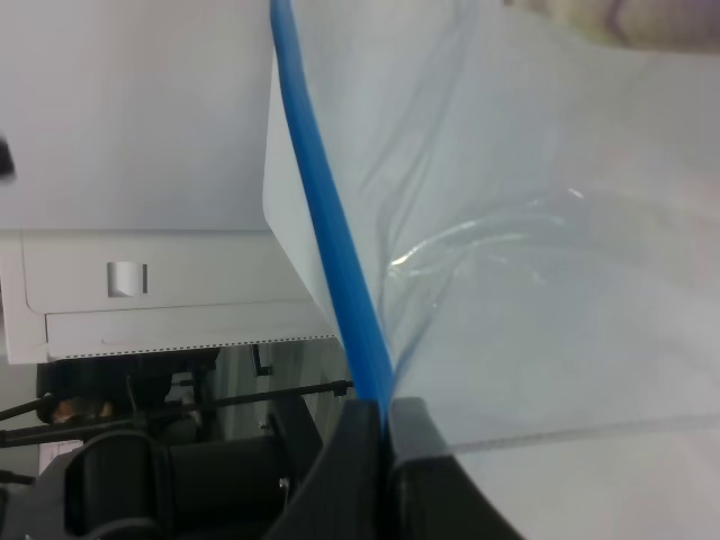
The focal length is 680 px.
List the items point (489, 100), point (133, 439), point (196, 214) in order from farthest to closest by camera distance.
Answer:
point (196, 214) → point (133, 439) → point (489, 100)

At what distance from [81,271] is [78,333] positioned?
15.2cm

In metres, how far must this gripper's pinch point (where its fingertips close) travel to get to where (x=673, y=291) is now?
0.179

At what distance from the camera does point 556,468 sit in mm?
316

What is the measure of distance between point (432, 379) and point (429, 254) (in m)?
0.073

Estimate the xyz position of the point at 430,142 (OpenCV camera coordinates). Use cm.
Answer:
(4.4, -8.0, 41.0)

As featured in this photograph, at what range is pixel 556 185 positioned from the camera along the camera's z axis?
315 millimetres

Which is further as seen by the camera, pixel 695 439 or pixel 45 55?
pixel 45 55

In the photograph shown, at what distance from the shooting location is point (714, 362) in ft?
0.793

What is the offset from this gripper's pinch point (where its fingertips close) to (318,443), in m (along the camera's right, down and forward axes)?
(-0.033, 0.094, 0.381)

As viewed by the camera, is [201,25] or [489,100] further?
[201,25]

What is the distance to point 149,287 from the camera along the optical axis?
1228mm

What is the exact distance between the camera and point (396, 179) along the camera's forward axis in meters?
0.444

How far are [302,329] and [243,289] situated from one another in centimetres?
20.4

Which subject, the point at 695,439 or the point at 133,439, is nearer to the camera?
the point at 695,439

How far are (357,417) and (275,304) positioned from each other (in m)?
1.297

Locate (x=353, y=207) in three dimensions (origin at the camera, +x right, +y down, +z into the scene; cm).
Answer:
(-0.3, -4.8, 48.7)

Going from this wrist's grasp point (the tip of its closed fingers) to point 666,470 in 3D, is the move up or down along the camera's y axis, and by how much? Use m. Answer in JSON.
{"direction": "down", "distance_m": 0.044}

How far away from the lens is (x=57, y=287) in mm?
1150

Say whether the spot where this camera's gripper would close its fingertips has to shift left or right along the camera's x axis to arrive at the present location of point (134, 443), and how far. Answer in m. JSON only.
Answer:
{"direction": "left", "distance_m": 0.168}

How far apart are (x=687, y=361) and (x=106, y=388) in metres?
2.601

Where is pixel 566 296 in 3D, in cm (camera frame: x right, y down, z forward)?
(9.5, 1.0, 30.8)

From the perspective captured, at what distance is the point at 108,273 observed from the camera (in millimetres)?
1171

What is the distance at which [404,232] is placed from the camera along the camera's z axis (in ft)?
1.408

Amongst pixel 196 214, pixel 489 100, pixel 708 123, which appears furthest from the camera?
pixel 196 214

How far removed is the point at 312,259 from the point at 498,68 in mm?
294

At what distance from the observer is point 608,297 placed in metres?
0.287
